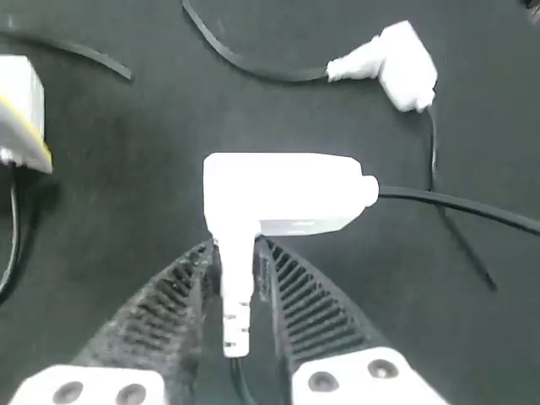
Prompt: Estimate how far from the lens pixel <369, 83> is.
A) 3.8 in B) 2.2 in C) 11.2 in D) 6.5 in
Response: C)

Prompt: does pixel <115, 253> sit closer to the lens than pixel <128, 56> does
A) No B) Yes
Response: B)

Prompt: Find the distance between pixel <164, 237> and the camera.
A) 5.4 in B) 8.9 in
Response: B)

